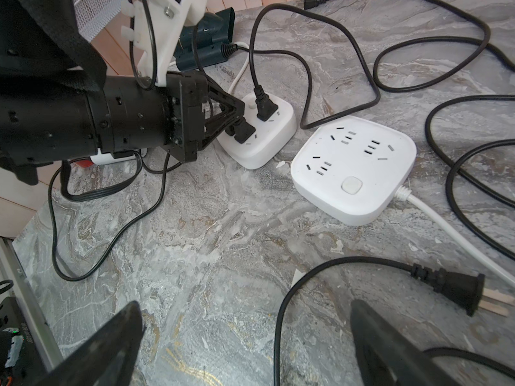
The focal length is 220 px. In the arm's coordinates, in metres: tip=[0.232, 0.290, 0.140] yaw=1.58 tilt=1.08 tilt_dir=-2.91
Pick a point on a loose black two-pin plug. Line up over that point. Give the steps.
Loose black two-pin plug: pixel (453, 290)
Spot straight below the gripper: (303, 327)
Gap right in the image ≈ 0.112 m
Gap up in the image ≈ 0.019 m
Image right, in the arm's axes = (cos(yaw), sin(yaw)) = (cos(1.58), sin(1.58)) = (-0.009, 1.000)
Image up, in the arm's axes = (-sin(yaw), cos(yaw)) = (-1.000, -0.009)
Move = gap right × image right + gap up × image up = 0.112 × (-0.009, 1.000) + 0.019 × (-1.000, -0.009) = (-0.020, 0.112) m
New position = tip + move = (0.232, 0.290) + (-0.020, 0.112) = (0.212, 0.402) m
Length of the move = √((-0.020)² + 0.112²) = 0.114 m
Lined up already (within 0.02 m)? 0.114 ≥ 0.02, so no
